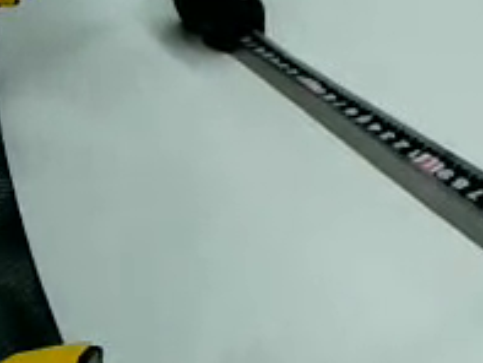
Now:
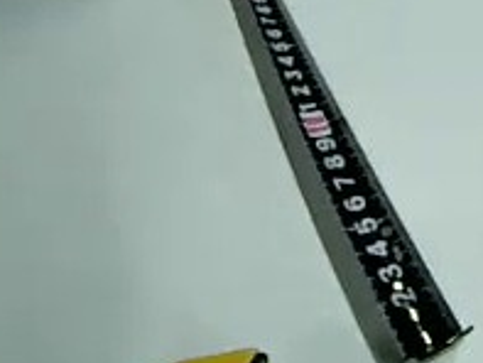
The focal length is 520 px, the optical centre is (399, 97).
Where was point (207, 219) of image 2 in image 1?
[375, 266]
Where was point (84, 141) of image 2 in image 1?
[219, 247]
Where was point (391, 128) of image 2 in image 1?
[480, 151]
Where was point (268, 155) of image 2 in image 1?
[391, 202]
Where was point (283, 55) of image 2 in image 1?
[369, 124]
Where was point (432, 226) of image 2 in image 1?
out of view
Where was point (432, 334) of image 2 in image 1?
out of view
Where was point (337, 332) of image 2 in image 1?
out of view
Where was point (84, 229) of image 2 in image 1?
[262, 317]
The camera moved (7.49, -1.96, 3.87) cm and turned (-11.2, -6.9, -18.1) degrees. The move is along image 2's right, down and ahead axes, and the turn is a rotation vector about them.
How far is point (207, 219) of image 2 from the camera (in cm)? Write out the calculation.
Same point in image 1: (375, 266)
Lens distortion: too large to triangulate
Estimated depth ≈ 18.8 cm
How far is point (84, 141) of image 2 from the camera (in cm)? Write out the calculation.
Same point in image 1: (219, 247)
Lens distortion: too large to triangulate
Estimated depth ≈ 20.3 cm
